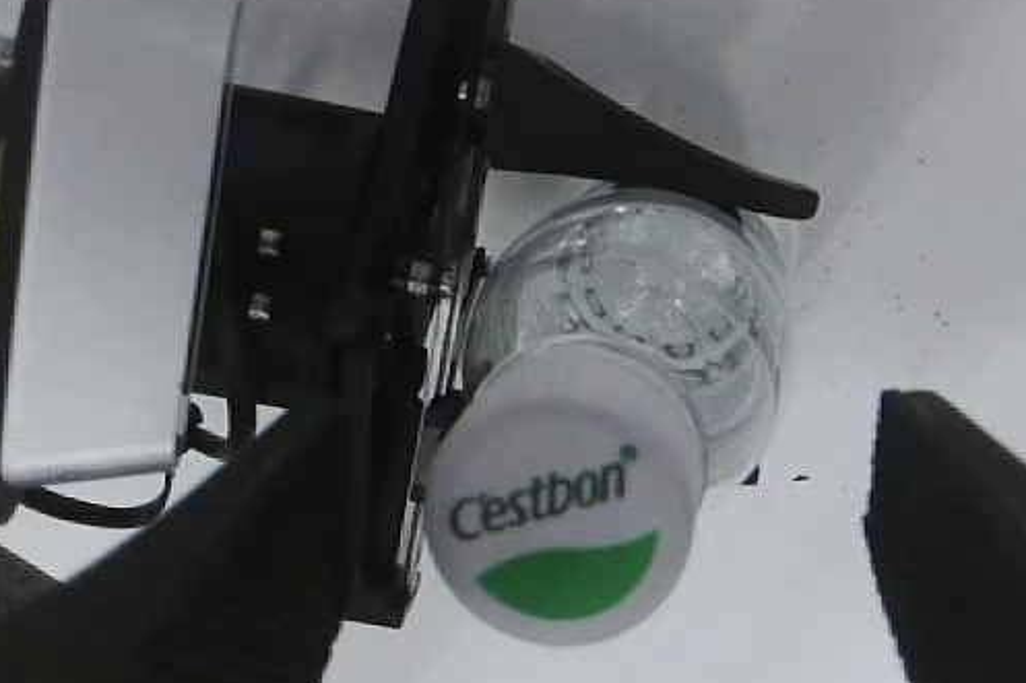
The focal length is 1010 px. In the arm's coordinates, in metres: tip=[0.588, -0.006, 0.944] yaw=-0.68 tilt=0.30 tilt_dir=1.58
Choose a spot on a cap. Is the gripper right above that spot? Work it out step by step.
Cap: pixel (568, 516)
Going straight down, the gripper lands at: (614, 474)
Error right in the image ≈ -0.005 m
Error up in the image ≈ -0.002 m
Image right, in the arm's axes = (cos(yaw), sin(yaw)) = (cos(-0.68), sin(-0.68)) = (0.778, -0.629)
Image up, in the arm's axes = (-sin(yaw), cos(yaw)) = (0.629, 0.778)
Move = error right * image right + error up * image up = -0.005 * (0.778, -0.629) + (-0.002) * (0.629, 0.778) = (-0.005, 0.002) m
Goal = tip + move = (0.588, -0.006) + (-0.005, 0.002) = (0.583, -0.004) m
Length of the move = sqrt((-0.005)^2 + 0.002^2) = 0.005 m
Lined up (within 0.02 m)? 0.005 < 0.02, so yes
